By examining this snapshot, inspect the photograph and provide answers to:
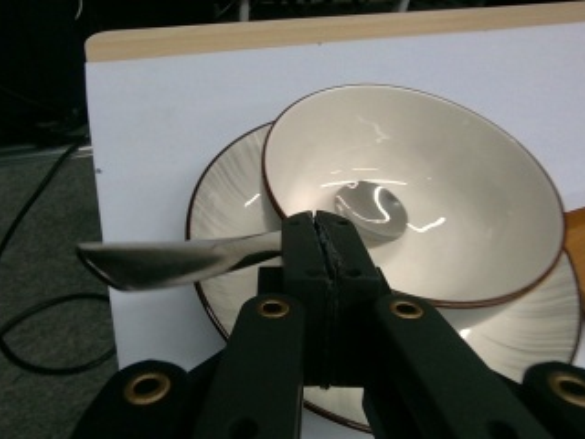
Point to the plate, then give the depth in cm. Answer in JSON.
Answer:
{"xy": [225, 207], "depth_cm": 19.8}

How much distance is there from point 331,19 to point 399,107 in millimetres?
311

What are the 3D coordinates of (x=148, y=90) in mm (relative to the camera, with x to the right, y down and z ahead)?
(-106, -96, 290)

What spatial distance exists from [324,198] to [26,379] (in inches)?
33.56

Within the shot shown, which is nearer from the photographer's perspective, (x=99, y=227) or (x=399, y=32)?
(x=399, y=32)

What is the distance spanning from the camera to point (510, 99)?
35.0cm

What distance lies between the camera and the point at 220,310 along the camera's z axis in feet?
0.511

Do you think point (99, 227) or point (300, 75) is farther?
point (99, 227)

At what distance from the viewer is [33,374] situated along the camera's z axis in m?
0.770

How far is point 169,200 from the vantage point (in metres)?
0.228

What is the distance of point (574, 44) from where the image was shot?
0.444m

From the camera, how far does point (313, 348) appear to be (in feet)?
0.266

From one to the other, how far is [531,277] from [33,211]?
116.5 cm

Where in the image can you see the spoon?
(194,256)

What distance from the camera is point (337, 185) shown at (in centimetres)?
19.5

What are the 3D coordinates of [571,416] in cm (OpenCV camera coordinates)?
(3.6, 2.6, 5.2)

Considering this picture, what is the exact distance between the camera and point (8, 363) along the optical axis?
2.549 feet

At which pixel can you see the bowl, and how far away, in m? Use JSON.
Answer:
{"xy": [441, 196], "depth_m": 0.196}

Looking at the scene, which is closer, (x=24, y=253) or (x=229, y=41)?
(x=229, y=41)

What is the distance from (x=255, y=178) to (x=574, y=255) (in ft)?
0.628
